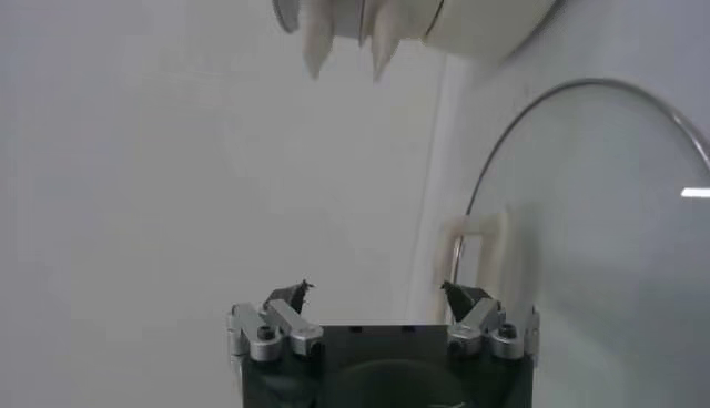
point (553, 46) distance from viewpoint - 0.285 metres
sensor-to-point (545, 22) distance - 0.298 metres
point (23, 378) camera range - 0.573 metres
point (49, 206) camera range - 0.570 metres
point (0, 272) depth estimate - 0.566 metres
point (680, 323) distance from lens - 0.162 metres
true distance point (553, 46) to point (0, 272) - 0.799 metres
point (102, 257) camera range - 0.579 metres
